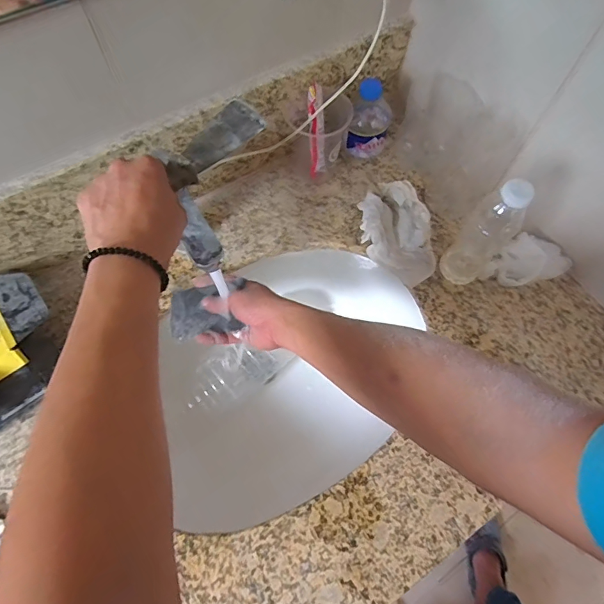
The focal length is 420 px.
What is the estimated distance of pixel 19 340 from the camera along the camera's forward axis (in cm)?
49.2

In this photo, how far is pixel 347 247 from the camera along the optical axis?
2.113 ft

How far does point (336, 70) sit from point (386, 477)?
0.555 meters

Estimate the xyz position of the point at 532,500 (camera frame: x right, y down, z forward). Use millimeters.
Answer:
(136, 118, 251)

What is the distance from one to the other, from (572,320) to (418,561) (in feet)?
1.245

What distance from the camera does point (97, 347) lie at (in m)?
0.263

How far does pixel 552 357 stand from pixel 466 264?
0.554 feet

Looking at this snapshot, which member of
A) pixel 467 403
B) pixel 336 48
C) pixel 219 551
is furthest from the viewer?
pixel 336 48

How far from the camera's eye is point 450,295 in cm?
60.4

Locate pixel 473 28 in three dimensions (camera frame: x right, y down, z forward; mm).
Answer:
(223, -355, 549)

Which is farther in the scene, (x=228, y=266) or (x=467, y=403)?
(x=228, y=266)

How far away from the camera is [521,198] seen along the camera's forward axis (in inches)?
17.51

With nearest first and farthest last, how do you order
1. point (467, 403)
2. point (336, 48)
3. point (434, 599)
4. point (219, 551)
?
point (467, 403) → point (219, 551) → point (336, 48) → point (434, 599)

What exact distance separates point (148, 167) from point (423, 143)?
0.496 meters

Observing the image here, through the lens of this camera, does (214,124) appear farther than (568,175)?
No

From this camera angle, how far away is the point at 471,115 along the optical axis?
24.39 inches

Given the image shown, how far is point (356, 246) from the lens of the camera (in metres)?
0.640

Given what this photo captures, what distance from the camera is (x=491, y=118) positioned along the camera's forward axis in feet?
1.951

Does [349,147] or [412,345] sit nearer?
[412,345]

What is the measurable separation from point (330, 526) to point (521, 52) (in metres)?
0.603

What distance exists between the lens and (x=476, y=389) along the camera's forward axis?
11.78 inches

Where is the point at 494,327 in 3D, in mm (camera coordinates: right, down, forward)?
(267, 35, 585)

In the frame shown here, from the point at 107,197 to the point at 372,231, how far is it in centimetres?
36.1
